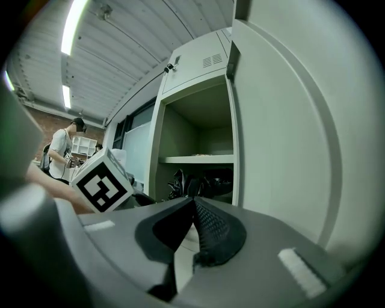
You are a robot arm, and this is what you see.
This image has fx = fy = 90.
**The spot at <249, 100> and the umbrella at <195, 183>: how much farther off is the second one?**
roughly 9.1 cm

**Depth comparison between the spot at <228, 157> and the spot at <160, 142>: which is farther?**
the spot at <160, 142>

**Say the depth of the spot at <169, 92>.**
roughly 28.5 cm

